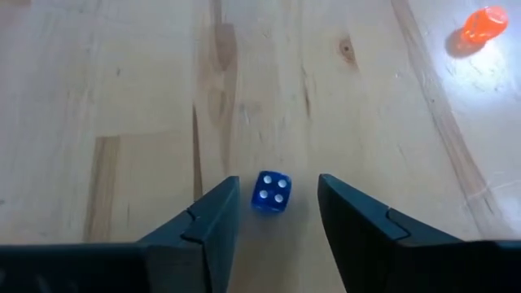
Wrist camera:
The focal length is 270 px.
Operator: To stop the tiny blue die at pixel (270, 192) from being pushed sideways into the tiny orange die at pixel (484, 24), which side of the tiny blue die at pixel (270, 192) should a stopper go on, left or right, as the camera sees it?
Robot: right
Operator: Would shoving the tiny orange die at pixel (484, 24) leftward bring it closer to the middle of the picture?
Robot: yes
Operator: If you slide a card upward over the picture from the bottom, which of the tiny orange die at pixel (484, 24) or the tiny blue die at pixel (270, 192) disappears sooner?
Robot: the tiny blue die
